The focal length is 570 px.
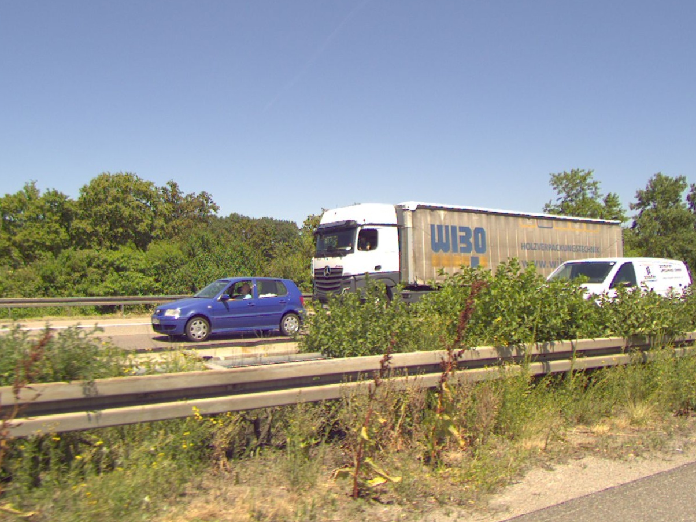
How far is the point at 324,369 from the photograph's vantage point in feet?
14.2

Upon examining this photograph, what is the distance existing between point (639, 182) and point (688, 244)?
671 centimetres

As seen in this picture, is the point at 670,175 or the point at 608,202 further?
the point at 670,175

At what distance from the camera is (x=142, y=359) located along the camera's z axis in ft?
14.5

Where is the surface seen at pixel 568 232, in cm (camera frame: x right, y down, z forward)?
(980, -122, 2692)

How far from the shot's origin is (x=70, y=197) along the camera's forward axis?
53302 mm

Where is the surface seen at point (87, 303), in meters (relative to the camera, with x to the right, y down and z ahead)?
(-10.86, 1.71, 22.65)

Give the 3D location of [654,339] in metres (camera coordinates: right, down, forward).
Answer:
(3.22, 0.80, 6.47)

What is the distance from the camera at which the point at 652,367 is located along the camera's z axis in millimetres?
5996

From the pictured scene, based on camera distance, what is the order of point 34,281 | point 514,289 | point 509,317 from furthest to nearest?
point 34,281
point 514,289
point 509,317

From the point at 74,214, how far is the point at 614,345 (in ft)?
183

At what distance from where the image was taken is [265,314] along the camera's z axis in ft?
44.0

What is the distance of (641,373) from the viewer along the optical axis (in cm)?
645

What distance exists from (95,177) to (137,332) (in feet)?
154

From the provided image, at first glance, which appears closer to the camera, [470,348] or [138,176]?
[470,348]

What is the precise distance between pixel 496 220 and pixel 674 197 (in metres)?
40.1

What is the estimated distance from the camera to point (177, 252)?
2603 cm

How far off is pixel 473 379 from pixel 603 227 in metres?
26.2

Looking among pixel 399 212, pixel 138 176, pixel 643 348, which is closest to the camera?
pixel 643 348

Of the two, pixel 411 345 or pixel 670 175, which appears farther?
pixel 670 175

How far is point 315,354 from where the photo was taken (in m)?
4.96

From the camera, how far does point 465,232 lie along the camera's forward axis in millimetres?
22599

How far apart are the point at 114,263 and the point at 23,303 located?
4.03 m
